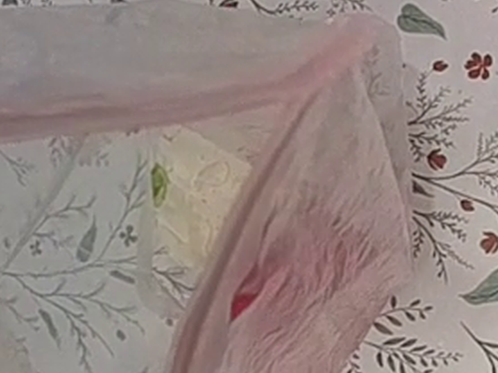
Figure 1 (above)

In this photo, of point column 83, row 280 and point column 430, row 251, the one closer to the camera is point column 430, row 251.
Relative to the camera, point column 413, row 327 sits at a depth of thirteen inches.
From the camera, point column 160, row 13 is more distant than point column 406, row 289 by three inches.
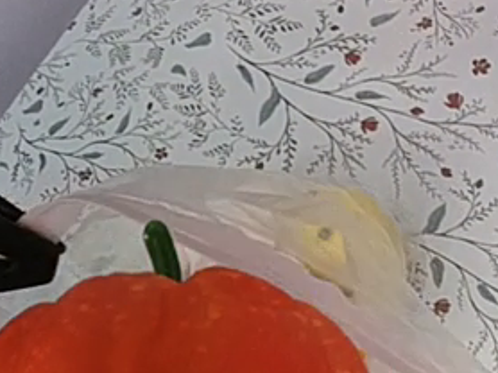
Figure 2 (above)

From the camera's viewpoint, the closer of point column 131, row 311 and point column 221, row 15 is point column 131, row 311.
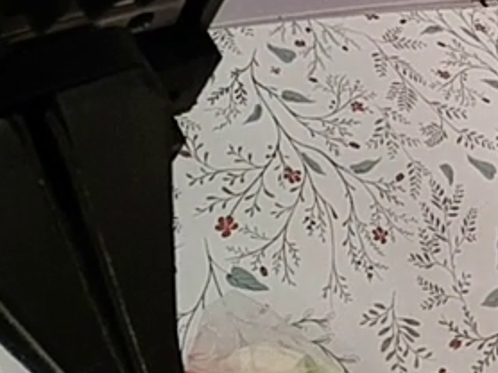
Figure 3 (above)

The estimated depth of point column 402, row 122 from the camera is twenty-two inches.
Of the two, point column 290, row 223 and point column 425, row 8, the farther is point column 425, row 8.
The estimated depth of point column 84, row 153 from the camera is four inches.
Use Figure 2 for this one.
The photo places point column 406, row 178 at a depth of eighteen inches.
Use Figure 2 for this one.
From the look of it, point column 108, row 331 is three inches from the camera.
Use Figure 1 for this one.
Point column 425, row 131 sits fourteen inches from the camera.
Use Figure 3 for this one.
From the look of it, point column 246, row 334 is seventeen inches from the camera.
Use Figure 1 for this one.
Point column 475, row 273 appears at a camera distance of thirteen inches.
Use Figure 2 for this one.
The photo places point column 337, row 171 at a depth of twenty inches.
